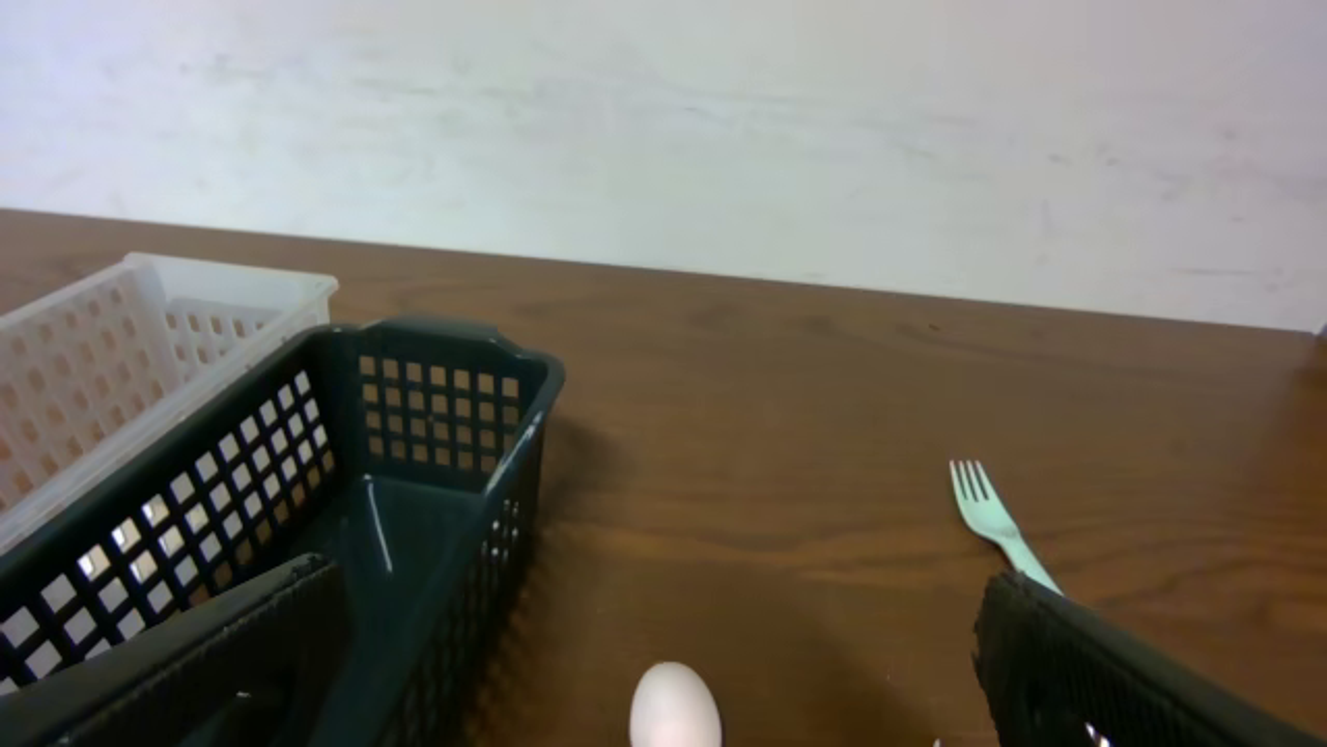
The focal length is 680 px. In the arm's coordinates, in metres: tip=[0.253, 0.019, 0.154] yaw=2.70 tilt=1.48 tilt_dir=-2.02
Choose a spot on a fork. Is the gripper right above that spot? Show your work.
Fork: at (1002, 526)
Spot straight below the gripper: below the image
Offset right in the image ≈ 0.185 m
Offset up in the image ≈ 0.205 m
Image right, in the arm's axes = (cos(yaw), sin(yaw)) = (cos(2.70), sin(2.70)) = (-0.904, 0.427)
Image up, in the arm's axes = (-sin(yaw), cos(yaw)) = (-0.427, -0.904)
Move = offset right × image right + offset up × image up = 0.185 × (-0.904, 0.427) + 0.205 × (-0.427, -0.904) = (-0.255, -0.106) m
New position = tip + move = (0.253, 0.019) + (-0.255, -0.106) = (-0.002, -0.087) m
Distance to move = √((-0.255)² + (-0.106)²) = 0.276 m
Lined up (within 0.02 m)? 0.276 ≥ 0.02, so no
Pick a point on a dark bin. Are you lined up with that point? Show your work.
Dark bin: at (332, 499)
Spot straight below the gripper: below the image
Offset right in the image ≈ -0.162 m
Offset up in the image ≈ 0.195 m
Image right, in the arm's axes = (cos(yaw), sin(yaw)) = (cos(2.70), sin(2.70)) = (-0.904, 0.427)
Image up, in the arm's axes = (-sin(yaw), cos(yaw)) = (-0.427, -0.904)
Move = offset right × image right + offset up × image up = -0.162 × (-0.904, 0.427) + 0.195 × (-0.427, -0.904) = (0.063, -0.245) m
New position = tip + move = (0.253, 0.019) + (0.063, -0.245) = (0.316, -0.226) m
Distance to move = √(0.063² + (-0.245)²) = 0.253 m
Lined up (within 0.02 m)? 0.253 ≥ 0.02, so no
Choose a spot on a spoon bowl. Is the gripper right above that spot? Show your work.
Spoon bowl: at (674, 712)
Spot straight below the gripper: below the image
Offset right in the image ≈ 0.009 m
Offset up in the image ≈ 0.091 m
Image right, in the arm's axes = (cos(yaw), sin(yaw)) = (cos(2.70), sin(2.70)) = (-0.904, 0.427)
Image up, in the arm's axes = (-sin(yaw), cos(yaw)) = (-0.427, -0.904)
Move = offset right × image right + offset up × image up = 0.009 × (-0.904, 0.427) + 0.091 × (-0.427, -0.904) = (-0.047, -0.078) m
New position = tip + move = (0.253, 0.019) + (-0.047, -0.078) = (0.206, -0.059) m
Distance to move = √((-0.047)² + (-0.078)²) = 0.091 m
Lined up (within 0.02 m)? 0.091 ≥ 0.02, so no
